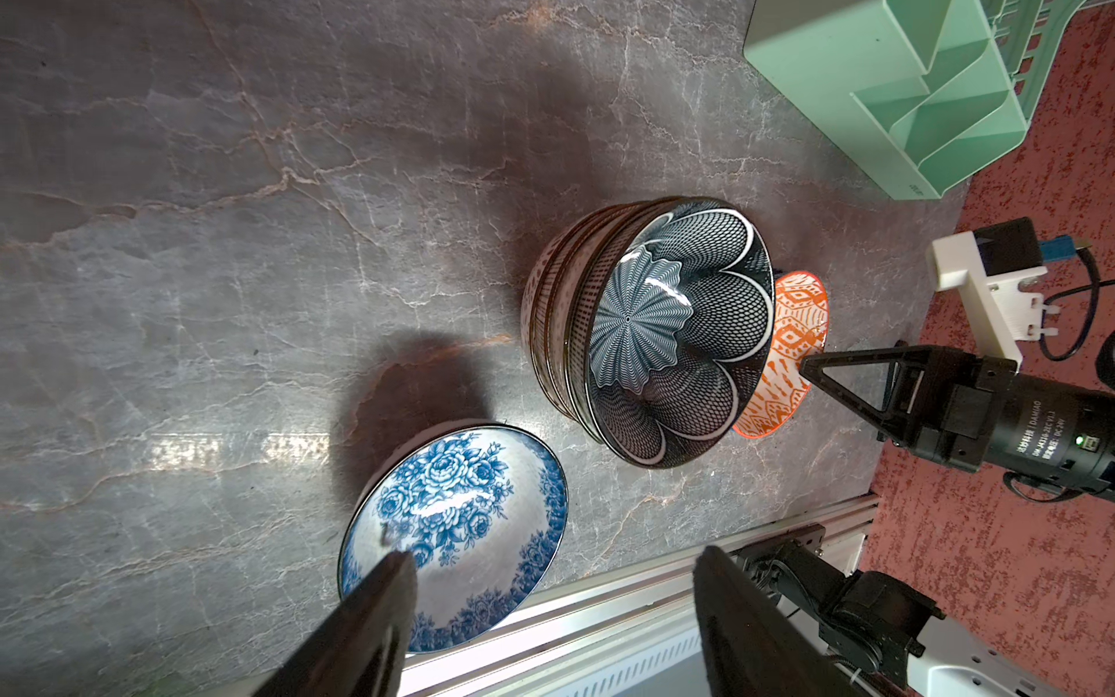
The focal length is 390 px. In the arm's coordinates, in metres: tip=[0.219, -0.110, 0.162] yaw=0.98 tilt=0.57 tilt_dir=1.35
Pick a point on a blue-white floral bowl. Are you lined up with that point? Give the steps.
Blue-white floral bowl: at (470, 504)
Where the gripper would land: (413, 377)
Gap right in the picture ≈ 0.024 m
Gap up in the picture ≈ -0.080 m
Picture right, in the arm's axes = (cos(yaw), sin(yaw)) = (cos(0.98), sin(0.98)) = (0.557, 0.830)
Picture up, in the arm's axes = (-sin(yaw), cos(yaw)) = (-0.830, 0.557)
Move = gap right × picture right + gap up × picture up = 0.024 × (0.557, 0.830) + (-0.080) × (-0.830, 0.557) = (0.080, -0.025) m
New position = tip + move = (0.219, -0.110) + (0.080, -0.025) = (0.299, -0.135) m
Distance to move = √(0.080² + (-0.025)²) = 0.084 m
Lined up (within 0.02 m)? 0.084 ≥ 0.02, so no
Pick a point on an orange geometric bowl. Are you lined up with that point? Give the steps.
Orange geometric bowl: at (799, 288)
Where the gripper would land: (413, 377)
Gap right in the picture ≈ 0.258 m
Gap up in the picture ≈ 0.035 m
Picture right, in the arm's axes = (cos(yaw), sin(yaw)) = (cos(0.98), sin(0.98)) = (0.557, 0.830)
Picture up, in the arm's axes = (-sin(yaw), cos(yaw)) = (-0.830, 0.557)
Move = gap right × picture right + gap up × picture up = 0.258 × (0.557, 0.830) + 0.035 × (-0.830, 0.557) = (0.115, 0.234) m
New position = tip + move = (0.219, -0.110) + (0.115, 0.234) = (0.334, 0.124) m
Distance to move = √(0.115² + 0.234²) = 0.261 m
Lined up (within 0.02 m)? 0.261 ≥ 0.02, so no
